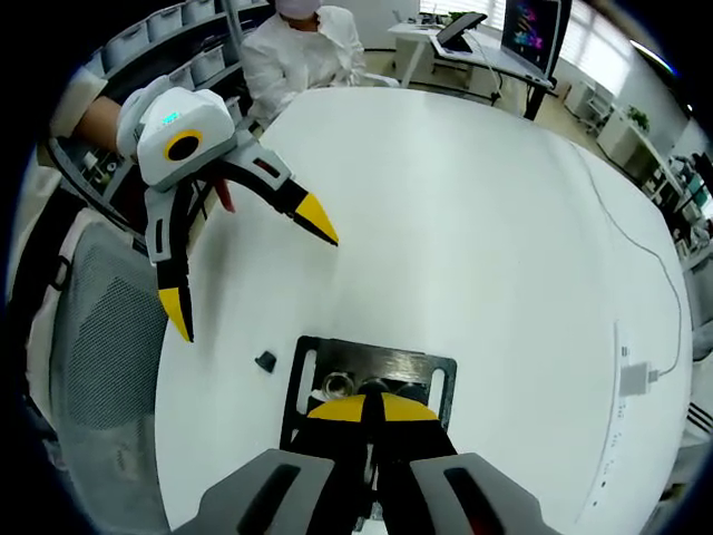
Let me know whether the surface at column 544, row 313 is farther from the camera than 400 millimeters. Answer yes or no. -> no
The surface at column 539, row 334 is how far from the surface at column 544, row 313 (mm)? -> 24 millimeters
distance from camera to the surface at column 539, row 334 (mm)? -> 189 millimeters
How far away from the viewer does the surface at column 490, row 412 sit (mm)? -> 167 millimeters
